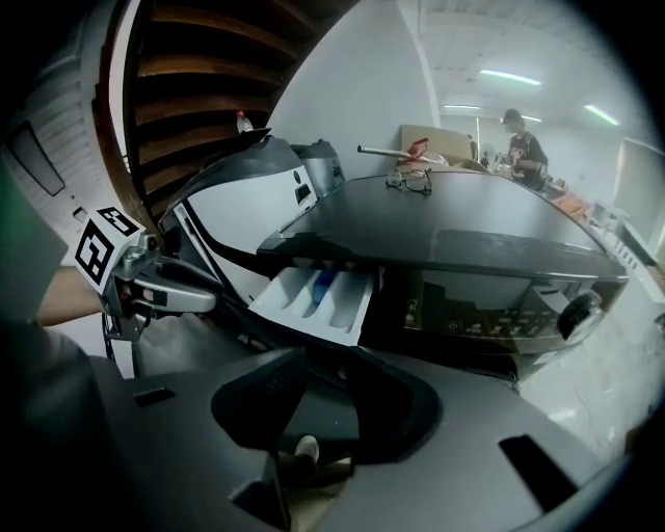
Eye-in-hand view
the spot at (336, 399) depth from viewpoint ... 69.2 cm.
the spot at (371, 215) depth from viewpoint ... 24.0 cm.
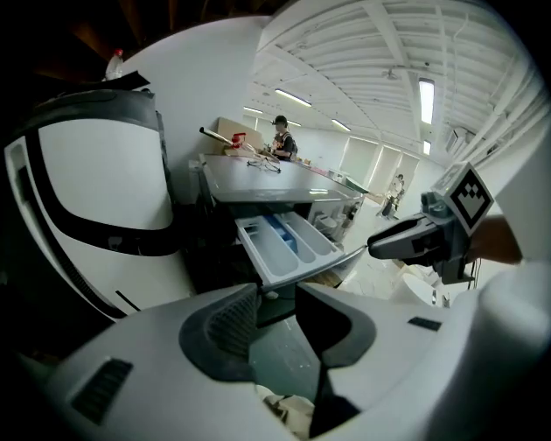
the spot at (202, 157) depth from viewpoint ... 49.2 cm.
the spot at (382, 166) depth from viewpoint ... 450.6 cm.
